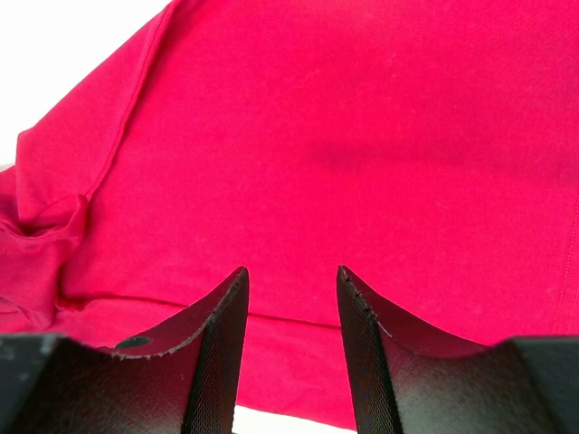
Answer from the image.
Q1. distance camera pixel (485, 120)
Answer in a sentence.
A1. In this image, the depth of pixel (485, 120) is roughly 18.8 centimetres.

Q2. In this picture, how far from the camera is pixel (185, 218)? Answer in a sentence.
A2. In camera coordinates, pixel (185, 218) has a depth of 27.2 centimetres.

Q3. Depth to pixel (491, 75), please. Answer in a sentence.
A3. In camera coordinates, pixel (491, 75) has a depth of 17.9 centimetres.

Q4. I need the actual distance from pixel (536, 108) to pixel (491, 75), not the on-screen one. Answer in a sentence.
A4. In the real scene, pixel (536, 108) and pixel (491, 75) are separated by 2.9 centimetres, point to point.

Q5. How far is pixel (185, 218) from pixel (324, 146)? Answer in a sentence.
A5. The estimated distance from pixel (324, 146) to pixel (185, 218) is 12.3 centimetres.

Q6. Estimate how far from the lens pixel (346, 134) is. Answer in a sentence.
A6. The distance between the camera and pixel (346, 134) comes out to 21.2 centimetres.

